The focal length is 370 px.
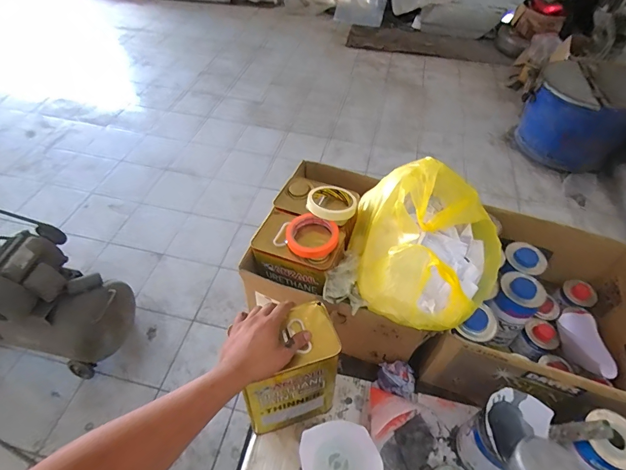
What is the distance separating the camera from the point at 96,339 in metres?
1.285

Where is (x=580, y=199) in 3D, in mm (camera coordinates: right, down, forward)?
(1612, -216, 2243)

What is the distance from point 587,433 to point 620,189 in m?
2.336

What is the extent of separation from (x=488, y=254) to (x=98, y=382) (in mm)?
1473

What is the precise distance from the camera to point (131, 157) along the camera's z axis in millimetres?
2267

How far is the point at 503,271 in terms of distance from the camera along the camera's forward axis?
2.530 feet

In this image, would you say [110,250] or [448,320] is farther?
[110,250]

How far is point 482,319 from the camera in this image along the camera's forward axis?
0.675 metres

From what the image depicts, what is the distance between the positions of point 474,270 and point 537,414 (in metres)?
0.261

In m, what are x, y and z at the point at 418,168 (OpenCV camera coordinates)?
(0.197, -0.125, 0.696)

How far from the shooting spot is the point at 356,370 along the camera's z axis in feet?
2.752

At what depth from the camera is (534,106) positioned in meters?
2.426

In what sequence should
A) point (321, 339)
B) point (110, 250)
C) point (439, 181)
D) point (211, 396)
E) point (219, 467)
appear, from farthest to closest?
point (110, 250), point (219, 467), point (439, 181), point (321, 339), point (211, 396)

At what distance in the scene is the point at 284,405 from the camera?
2.127ft

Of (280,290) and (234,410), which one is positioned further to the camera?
(234,410)

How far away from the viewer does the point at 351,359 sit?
2.852 ft

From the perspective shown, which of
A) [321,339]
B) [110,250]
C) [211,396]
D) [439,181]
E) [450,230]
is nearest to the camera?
[211,396]

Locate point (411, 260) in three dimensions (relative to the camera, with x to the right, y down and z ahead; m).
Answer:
(0.159, 0.042, 0.597)

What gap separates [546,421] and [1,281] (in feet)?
4.350

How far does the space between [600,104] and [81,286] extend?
276.3 centimetres

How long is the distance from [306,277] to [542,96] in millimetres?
2416

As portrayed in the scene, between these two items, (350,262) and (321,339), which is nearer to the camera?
(321,339)

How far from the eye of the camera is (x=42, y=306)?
1.126 metres
